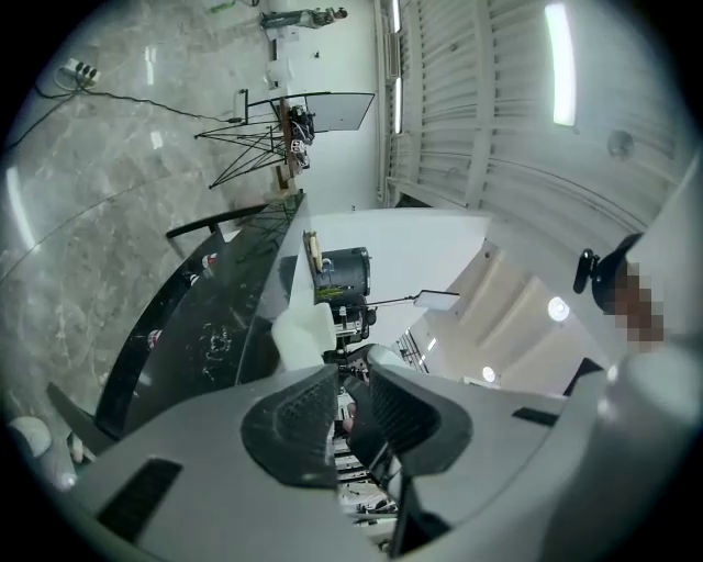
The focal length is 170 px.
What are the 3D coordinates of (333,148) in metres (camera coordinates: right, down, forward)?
(-0.543, -3.497, 3.611)

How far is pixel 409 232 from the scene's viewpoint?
1.509m

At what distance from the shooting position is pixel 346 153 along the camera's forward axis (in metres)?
3.741

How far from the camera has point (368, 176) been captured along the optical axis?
4249 mm

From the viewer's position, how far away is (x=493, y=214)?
5.726ft

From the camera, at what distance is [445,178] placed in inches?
105.04

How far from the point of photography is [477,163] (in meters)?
1.818

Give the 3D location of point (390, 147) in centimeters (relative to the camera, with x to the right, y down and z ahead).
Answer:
(100.8, -377.4, 381.5)

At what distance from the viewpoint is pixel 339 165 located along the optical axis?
12.917 feet

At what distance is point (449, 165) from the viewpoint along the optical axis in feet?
8.036

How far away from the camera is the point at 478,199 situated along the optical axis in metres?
1.977

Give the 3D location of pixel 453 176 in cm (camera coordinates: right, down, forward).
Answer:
(179.1, -193.9, 244.3)
